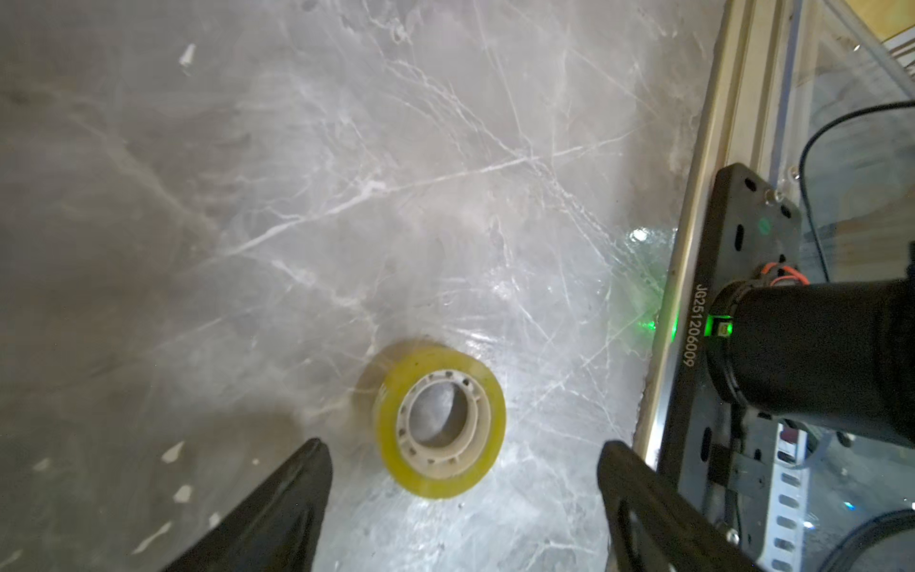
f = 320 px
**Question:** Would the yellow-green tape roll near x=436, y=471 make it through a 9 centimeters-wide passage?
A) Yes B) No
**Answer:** A)

